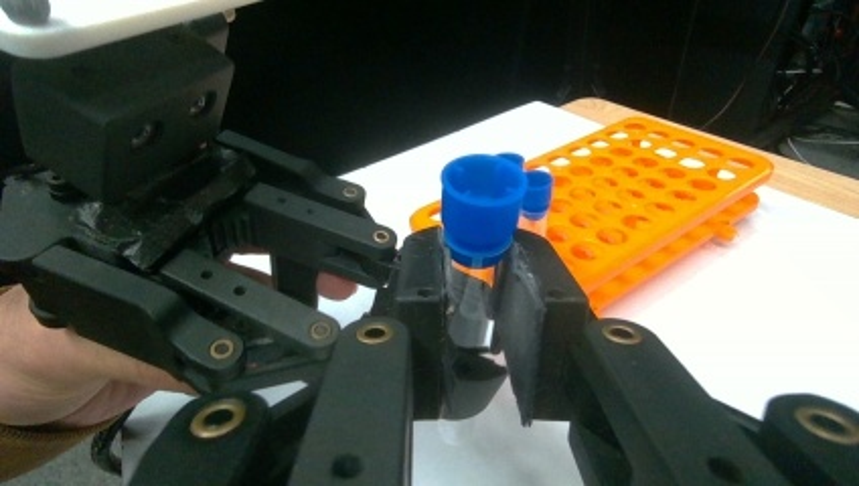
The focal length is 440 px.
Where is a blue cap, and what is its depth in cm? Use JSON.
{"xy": [485, 185], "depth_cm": 7.5}
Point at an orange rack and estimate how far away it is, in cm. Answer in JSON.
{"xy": [655, 185], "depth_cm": 31.2}
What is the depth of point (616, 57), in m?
1.389
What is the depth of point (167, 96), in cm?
12.2
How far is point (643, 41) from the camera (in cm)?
131.9
